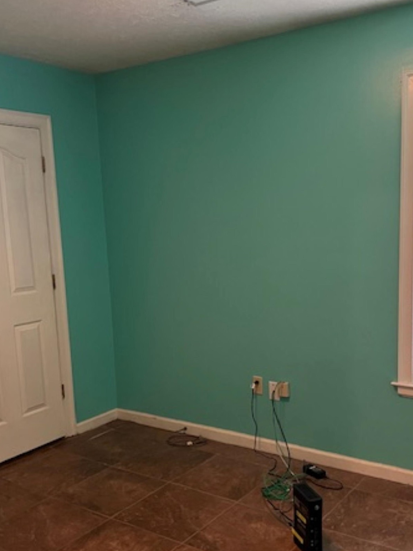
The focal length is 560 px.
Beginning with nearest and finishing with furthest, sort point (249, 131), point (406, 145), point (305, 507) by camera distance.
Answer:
point (305, 507), point (406, 145), point (249, 131)

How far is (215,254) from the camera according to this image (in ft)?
11.8

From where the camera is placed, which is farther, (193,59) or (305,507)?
(193,59)

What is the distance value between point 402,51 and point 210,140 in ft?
4.04

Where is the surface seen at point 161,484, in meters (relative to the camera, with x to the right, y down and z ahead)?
(-0.26, 1.20, 3.14)

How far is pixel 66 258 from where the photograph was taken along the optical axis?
3.89 m

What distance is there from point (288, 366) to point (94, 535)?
1.45 metres

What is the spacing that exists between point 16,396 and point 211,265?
151 cm

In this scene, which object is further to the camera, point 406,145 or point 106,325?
point 106,325

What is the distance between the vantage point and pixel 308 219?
318 centimetres

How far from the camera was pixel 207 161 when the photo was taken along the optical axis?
3.57 meters

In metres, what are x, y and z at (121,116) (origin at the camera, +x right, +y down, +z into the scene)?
(-0.59, -1.10, 3.96)

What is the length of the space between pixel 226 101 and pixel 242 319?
4.41ft

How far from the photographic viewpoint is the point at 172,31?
10.2ft

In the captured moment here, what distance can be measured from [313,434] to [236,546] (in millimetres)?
1005

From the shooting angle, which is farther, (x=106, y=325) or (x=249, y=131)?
(x=106, y=325)

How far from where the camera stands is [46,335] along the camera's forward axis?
149 inches

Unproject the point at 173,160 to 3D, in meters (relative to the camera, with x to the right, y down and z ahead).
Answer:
(-0.21, -0.75, 3.73)

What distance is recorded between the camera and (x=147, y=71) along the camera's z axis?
3.77 metres

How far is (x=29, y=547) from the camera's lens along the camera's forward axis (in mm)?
2558

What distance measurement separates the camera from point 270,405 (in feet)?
11.3

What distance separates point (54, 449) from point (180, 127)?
7.53 ft

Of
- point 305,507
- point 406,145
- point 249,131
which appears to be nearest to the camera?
point 305,507
